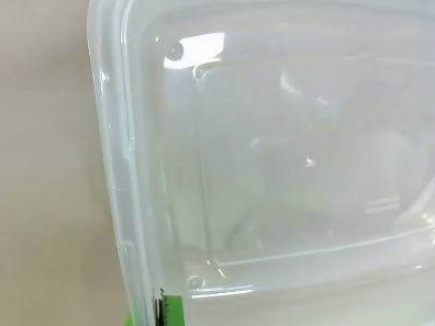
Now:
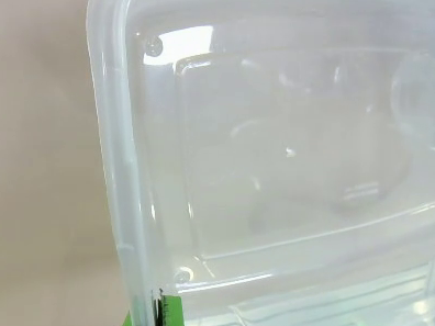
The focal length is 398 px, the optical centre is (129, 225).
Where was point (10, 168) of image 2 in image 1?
out of view
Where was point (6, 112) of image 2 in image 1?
out of view
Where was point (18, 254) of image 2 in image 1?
out of view
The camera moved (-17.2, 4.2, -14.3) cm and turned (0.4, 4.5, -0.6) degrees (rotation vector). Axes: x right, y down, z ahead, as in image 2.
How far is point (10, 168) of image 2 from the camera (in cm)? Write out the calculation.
Same point in image 1: out of view, so can't triangulate
Estimated depth ≈ 33.1 cm
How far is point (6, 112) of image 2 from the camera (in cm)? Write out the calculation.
Same point in image 1: out of view, so can't triangulate
Estimated depth ≈ 31.4 cm
